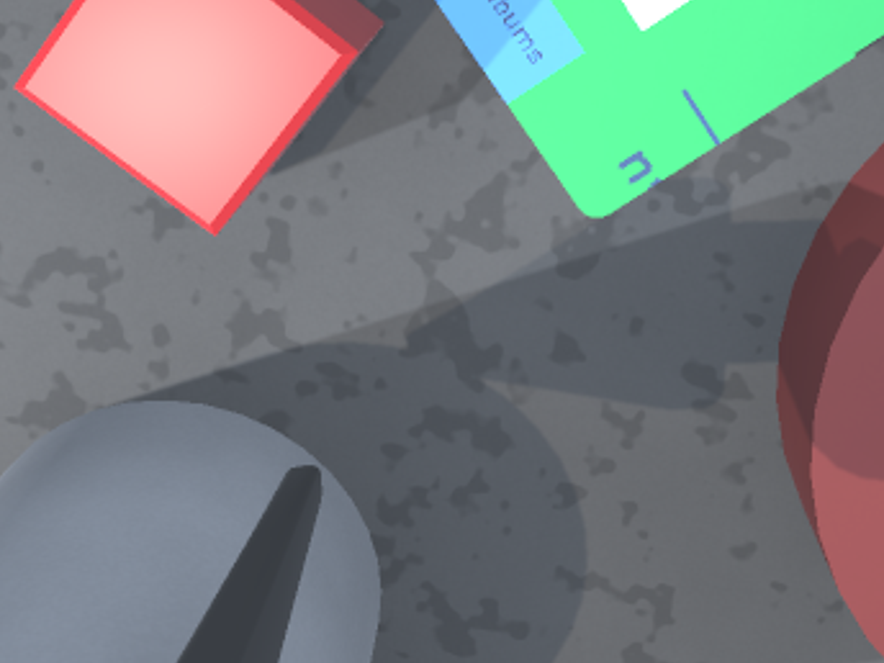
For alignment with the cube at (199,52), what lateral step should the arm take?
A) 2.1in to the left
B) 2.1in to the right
A
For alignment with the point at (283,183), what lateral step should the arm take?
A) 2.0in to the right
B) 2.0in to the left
B
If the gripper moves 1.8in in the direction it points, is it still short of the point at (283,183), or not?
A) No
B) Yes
A
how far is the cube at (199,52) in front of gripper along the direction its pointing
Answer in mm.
6mm
